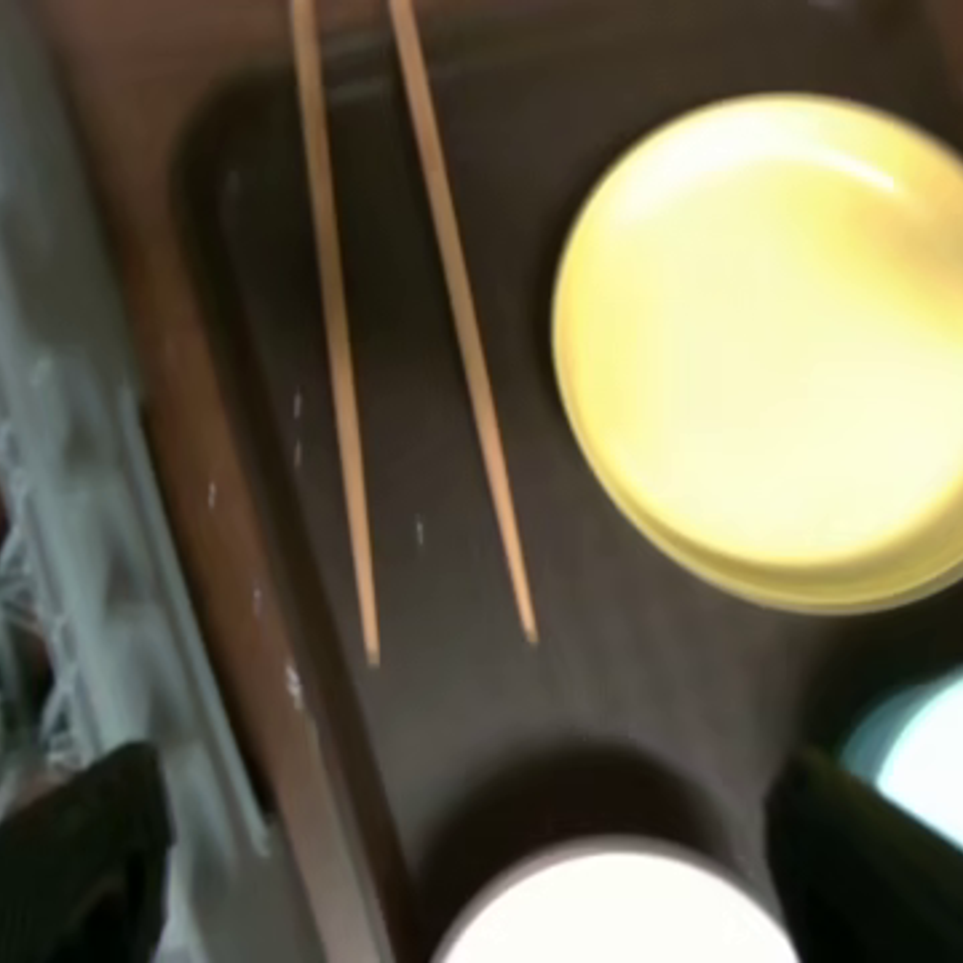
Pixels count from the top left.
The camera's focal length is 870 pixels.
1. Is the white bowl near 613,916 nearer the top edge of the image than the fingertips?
No.
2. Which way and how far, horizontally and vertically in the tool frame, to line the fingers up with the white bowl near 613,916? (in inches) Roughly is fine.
Move the gripper 2 in to the right and 7 in down.
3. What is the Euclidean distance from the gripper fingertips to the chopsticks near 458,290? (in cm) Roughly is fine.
Something like 25 cm.
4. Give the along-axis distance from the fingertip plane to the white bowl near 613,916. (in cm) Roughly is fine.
That'd be 12 cm.
